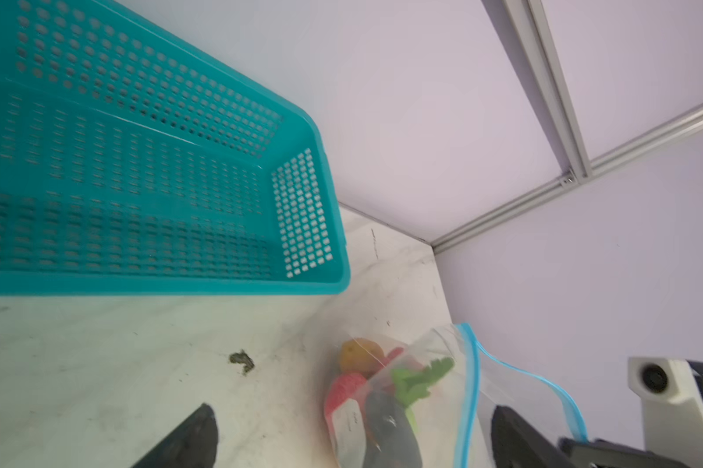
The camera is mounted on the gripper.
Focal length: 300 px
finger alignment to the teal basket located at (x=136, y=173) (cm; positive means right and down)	[-24.4, -1.7]
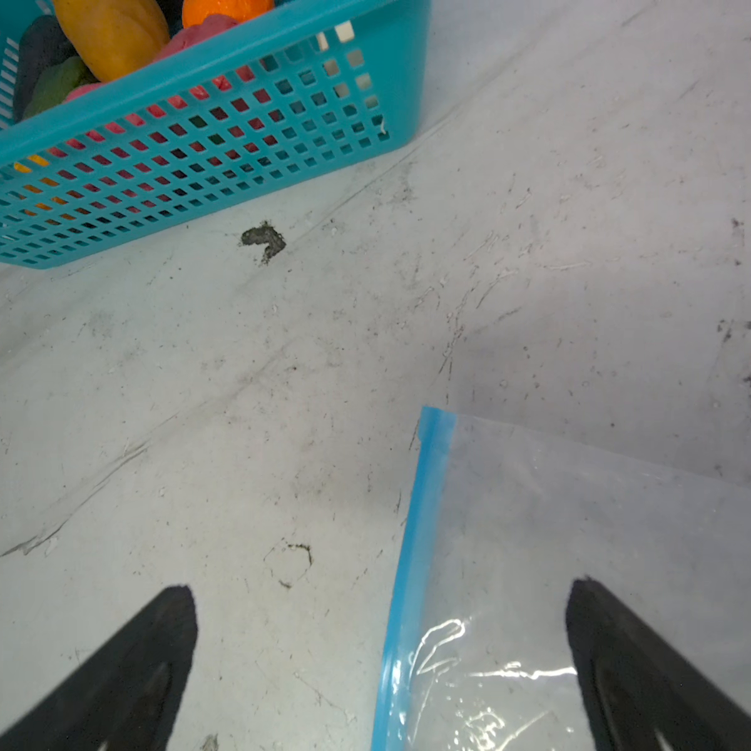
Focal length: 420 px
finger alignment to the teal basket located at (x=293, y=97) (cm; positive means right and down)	[-3.3, -10.1]
